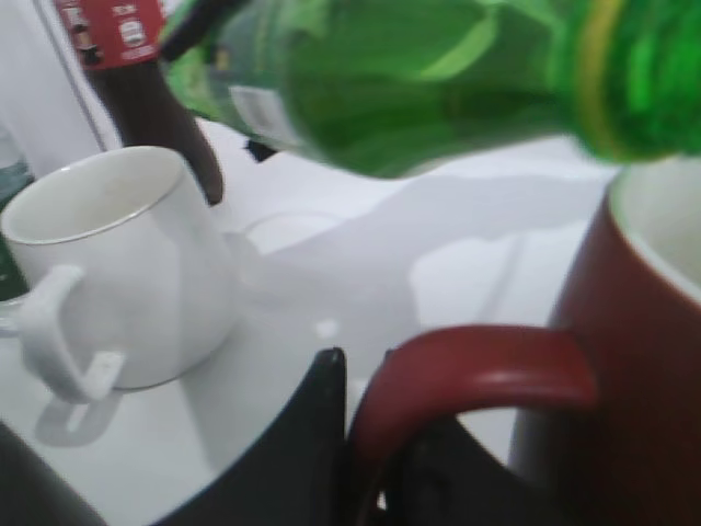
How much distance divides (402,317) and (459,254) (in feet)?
0.19

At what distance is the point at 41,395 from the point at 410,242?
0.685 ft

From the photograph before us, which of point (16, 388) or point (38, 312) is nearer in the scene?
point (38, 312)

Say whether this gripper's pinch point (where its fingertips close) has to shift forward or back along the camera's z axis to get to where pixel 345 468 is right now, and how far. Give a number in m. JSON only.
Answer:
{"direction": "back", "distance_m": 0.034}

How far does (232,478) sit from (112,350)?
195 millimetres

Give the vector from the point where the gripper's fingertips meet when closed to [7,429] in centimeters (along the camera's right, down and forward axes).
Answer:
(-10.4, 1.9, 4.0)

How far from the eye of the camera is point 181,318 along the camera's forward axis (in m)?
0.25

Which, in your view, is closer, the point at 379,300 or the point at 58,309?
the point at 58,309

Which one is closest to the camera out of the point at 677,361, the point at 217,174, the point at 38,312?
the point at 677,361

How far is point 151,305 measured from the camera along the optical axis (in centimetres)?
24.0

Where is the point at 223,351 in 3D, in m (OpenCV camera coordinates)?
(-0.064, 0.053, 0.271)

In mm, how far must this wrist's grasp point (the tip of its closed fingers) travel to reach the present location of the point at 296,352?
147

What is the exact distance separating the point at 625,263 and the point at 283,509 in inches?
2.07

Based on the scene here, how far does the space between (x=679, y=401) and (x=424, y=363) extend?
0.099 feet

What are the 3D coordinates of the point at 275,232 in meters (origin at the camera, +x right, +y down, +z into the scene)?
(-0.049, -0.008, 0.352)

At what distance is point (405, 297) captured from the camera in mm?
283

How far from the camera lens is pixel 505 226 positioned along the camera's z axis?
0.32 metres

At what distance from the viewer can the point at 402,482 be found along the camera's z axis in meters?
0.08

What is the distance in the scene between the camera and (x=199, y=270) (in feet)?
0.83

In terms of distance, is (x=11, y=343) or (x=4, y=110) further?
(x=4, y=110)

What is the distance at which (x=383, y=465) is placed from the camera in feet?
0.26

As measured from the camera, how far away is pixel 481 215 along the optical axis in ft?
1.09

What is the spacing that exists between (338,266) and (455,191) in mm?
102

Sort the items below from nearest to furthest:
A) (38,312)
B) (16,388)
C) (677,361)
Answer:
(677,361) < (38,312) < (16,388)

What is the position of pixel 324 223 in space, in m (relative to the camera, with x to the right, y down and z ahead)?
(-0.017, -0.014, 0.353)

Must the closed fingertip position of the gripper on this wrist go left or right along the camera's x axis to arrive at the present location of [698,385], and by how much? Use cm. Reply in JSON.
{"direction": "right", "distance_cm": 3.6}

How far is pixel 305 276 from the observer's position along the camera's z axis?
31.1 centimetres
